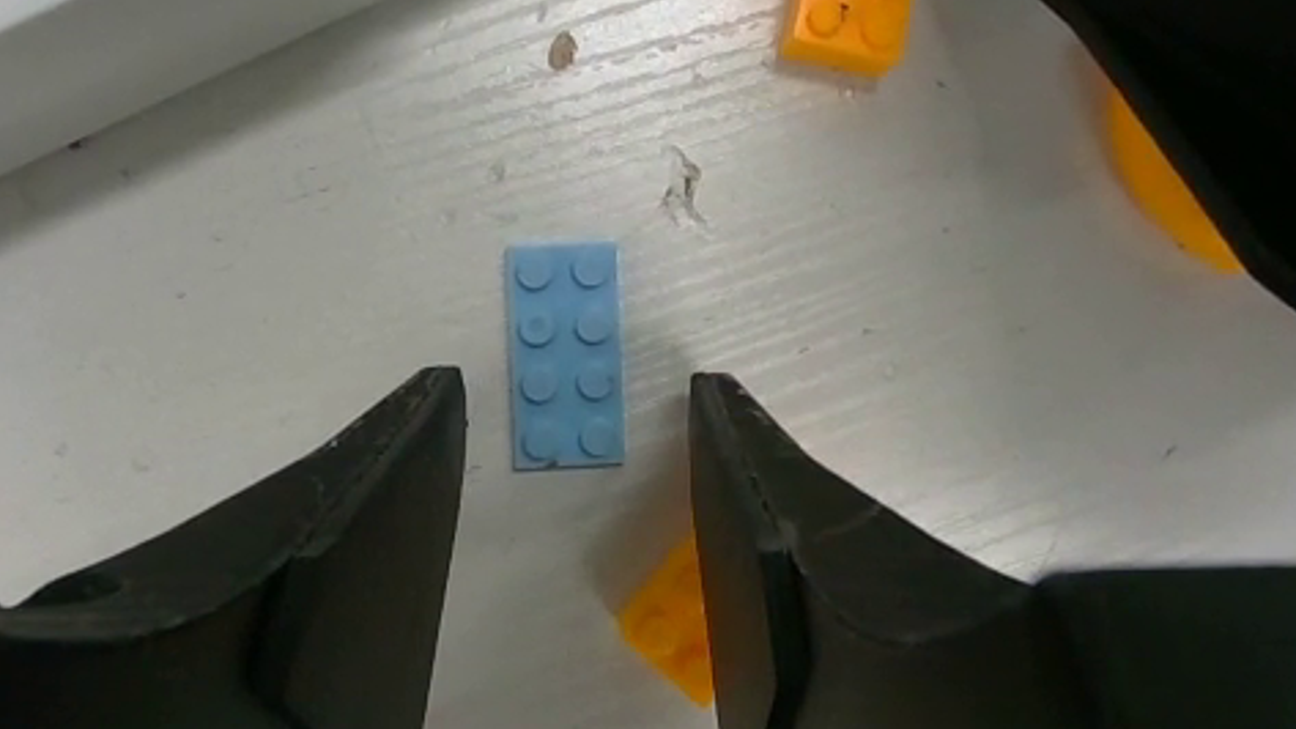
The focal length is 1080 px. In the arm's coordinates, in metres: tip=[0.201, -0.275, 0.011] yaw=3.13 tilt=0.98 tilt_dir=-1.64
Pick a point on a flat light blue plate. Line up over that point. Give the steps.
Flat light blue plate: at (565, 354)
Where the gripper would land: (587, 394)
Error right in the picture ≈ -0.003 m
Error up in the picture ≈ 0.005 m
Picture right, in the arm's axes = (cos(yaw), sin(yaw)) = (cos(3.13), sin(3.13)) = (-1.000, 0.012)
Picture up, in the arm's axes = (-sin(yaw), cos(yaw)) = (-0.012, -1.000)
Move = error right × picture right + error up × picture up = -0.003 × (-1.000, 0.012) + 0.005 × (-0.012, -1.000) = (0.003, -0.005) m
Target = tip + move = (0.201, -0.275) + (0.003, -0.005) = (0.204, -0.280) m
Length of the move = √(0.003² + (-0.005)²) = 0.006 m
Lined up already (within 0.02 m)? 0.006 < 0.02, so yes
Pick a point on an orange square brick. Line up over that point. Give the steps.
Orange square brick: at (850, 9)
Where the gripper would land: (587, 394)
Error right in the picture ≈ 0.037 m
Error up in the picture ≈ 0.053 m
Picture right, in the arm's axes = (cos(yaw), sin(yaw)) = (cos(3.13), sin(3.13)) = (-1.000, 0.012)
Picture up, in the arm's axes = (-sin(yaw), cos(yaw)) = (-0.012, -1.000)
Move = error right × picture right + error up × picture up = 0.037 × (-1.000, 0.012) + 0.053 × (-0.012, -1.000) = (-0.038, -0.053) m
Target = tip + move = (0.201, -0.275) + (-0.038, -0.053) = (0.163, -0.328) m
Length of the move = √((-0.038)² + (-0.053)²) = 0.065 m
Lined up already (within 0.02 m)? 0.065 ≥ 0.02, so no
